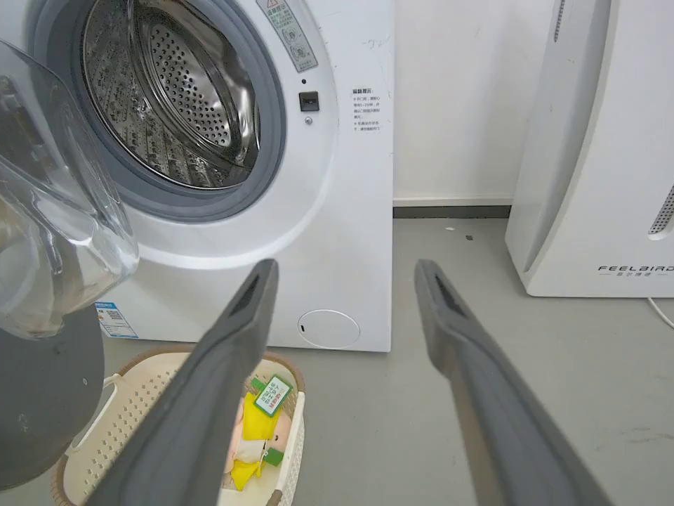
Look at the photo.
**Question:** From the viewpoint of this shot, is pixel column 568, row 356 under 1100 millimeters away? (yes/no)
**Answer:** Yes

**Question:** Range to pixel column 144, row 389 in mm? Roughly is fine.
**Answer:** About 549 millimeters

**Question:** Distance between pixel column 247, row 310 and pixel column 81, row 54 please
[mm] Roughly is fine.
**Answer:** About 587 millimeters

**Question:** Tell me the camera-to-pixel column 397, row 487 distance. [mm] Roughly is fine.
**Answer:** About 503 millimeters

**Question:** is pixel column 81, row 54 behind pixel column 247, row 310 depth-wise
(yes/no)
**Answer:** Yes

